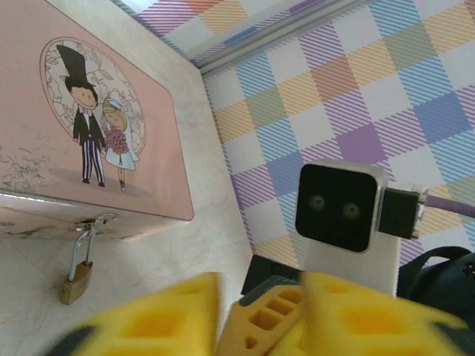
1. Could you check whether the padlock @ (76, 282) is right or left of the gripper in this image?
left
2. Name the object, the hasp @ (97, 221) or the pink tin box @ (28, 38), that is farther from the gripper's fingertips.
pink tin box
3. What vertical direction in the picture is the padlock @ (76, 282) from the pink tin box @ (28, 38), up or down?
down
